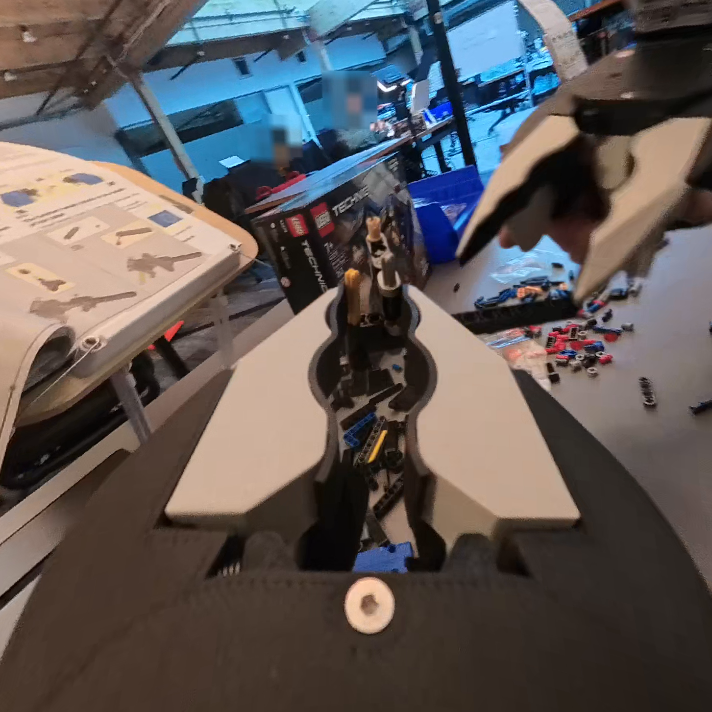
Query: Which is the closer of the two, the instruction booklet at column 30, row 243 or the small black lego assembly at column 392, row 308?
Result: the small black lego assembly
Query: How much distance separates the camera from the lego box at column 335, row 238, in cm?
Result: 40.6 cm
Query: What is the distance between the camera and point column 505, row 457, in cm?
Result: 7.3 cm
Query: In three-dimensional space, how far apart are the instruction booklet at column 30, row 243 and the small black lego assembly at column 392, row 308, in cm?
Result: 37.8 cm
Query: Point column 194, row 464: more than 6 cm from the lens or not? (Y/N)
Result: Y
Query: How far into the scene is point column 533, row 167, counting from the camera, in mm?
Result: 196 mm
